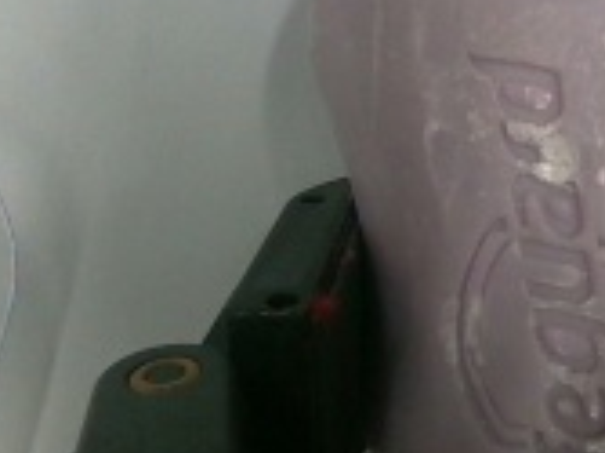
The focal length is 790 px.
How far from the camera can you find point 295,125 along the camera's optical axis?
0.356 feet

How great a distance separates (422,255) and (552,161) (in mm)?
15

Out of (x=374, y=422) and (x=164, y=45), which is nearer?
(x=374, y=422)

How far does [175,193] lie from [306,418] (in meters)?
0.05

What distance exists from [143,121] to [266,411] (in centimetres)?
5.3

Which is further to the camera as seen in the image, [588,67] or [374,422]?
[374,422]

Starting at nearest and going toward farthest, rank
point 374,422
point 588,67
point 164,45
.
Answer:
1. point 588,67
2. point 374,422
3. point 164,45

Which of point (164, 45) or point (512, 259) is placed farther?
point (164, 45)

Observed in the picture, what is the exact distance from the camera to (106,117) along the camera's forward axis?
113mm

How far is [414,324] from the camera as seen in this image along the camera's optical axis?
0.07m

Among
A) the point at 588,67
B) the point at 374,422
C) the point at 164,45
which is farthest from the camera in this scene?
the point at 164,45

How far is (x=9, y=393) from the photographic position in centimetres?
12.4

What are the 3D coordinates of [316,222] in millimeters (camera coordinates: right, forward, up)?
(2, 86, 0)

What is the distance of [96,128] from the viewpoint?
114 millimetres

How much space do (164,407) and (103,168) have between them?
55 mm

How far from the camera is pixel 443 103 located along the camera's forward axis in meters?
0.07

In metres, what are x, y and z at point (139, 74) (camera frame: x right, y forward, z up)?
(-0.021, 0.111, 0.020)

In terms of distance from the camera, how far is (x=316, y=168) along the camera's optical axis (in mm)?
109

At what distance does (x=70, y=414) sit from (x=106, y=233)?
28mm

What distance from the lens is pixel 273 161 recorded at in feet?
0.36

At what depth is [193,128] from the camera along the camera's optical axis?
111 millimetres

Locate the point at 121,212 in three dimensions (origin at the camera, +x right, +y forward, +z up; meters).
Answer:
(-0.024, 0.116, 0.002)

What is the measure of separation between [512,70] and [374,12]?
1.4cm
